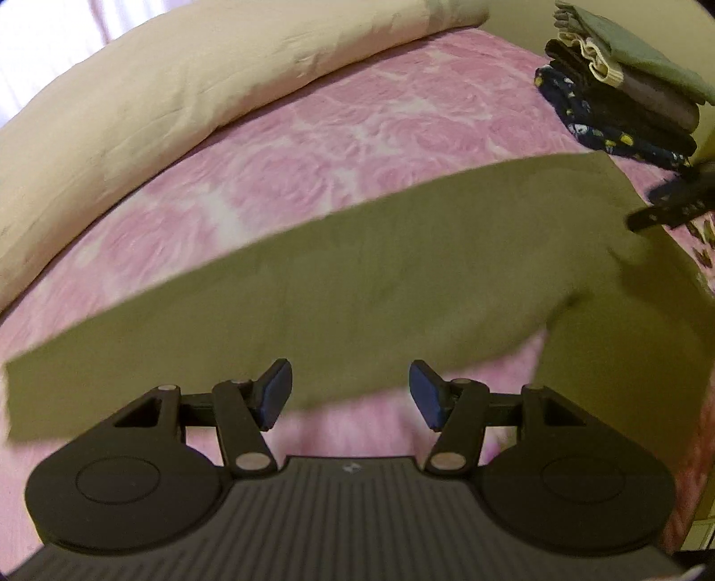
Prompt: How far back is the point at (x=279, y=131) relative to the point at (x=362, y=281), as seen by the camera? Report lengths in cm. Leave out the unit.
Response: 11.2

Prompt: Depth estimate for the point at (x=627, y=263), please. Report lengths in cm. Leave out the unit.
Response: 26.6

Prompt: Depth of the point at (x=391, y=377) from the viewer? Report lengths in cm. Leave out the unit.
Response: 22.9

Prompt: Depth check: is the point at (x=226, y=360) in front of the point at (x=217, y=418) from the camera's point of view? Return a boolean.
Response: False

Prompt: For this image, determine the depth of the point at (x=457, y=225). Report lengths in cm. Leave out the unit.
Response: 29.9

